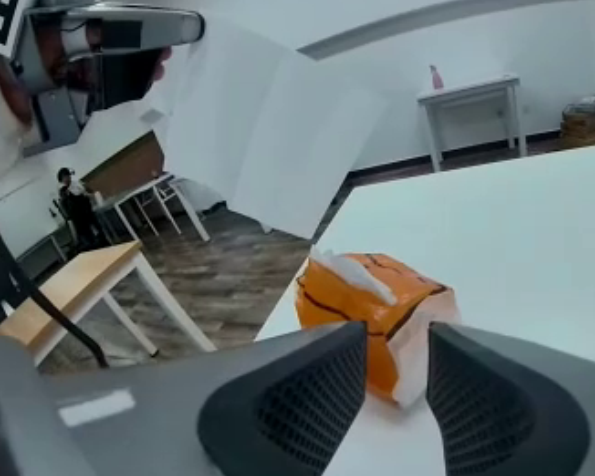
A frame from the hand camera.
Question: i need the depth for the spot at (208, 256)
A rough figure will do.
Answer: ~256 centimeters

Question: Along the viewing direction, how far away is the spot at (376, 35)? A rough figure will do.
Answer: ~174 centimeters

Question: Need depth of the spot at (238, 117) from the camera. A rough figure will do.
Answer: ~22 centimeters

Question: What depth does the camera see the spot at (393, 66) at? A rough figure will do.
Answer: ~182 centimeters

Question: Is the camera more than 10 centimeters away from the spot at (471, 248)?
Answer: Yes

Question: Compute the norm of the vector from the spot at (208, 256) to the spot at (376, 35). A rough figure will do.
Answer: ~233 centimeters

